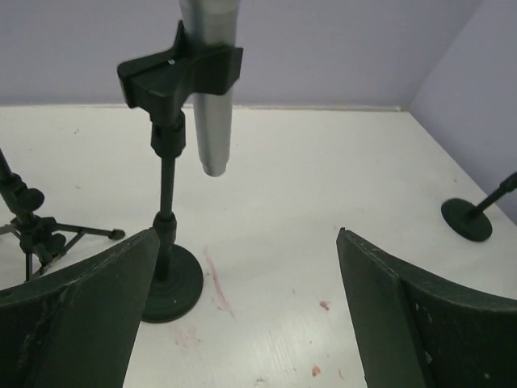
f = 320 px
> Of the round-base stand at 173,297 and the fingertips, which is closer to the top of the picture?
the fingertips
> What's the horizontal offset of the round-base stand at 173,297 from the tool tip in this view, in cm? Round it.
10 left
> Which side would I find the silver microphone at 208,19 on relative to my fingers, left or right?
left
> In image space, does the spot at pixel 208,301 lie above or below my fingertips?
below
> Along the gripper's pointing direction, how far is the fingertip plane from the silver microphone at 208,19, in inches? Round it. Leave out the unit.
5
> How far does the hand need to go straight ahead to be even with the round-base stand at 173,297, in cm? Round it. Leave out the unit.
8
